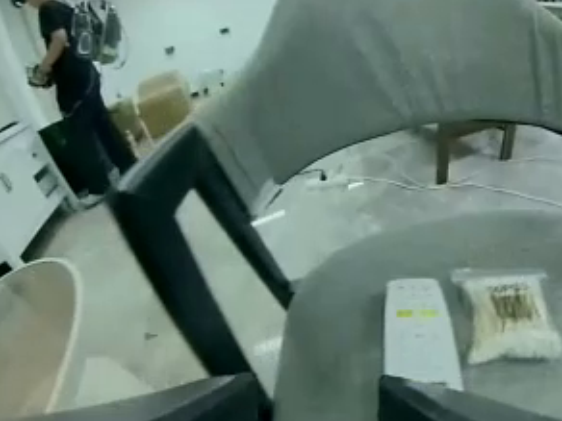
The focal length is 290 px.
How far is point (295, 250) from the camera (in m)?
1.057
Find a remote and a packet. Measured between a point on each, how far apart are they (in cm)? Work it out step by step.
Remote: at (416, 331), depth ≈ 21.9 cm
Packet: at (510, 316), depth ≈ 22.0 cm
Difference in the image plane ≈ 8.8 cm
Depth difference = 22.0 - 21.9 = 0.1 cm
Straight-line distance = √(difference in the image plane² + depth difference²) = √(8.8² + 0.1²) = 8.8 cm
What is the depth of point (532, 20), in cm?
26.4
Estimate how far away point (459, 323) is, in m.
0.233
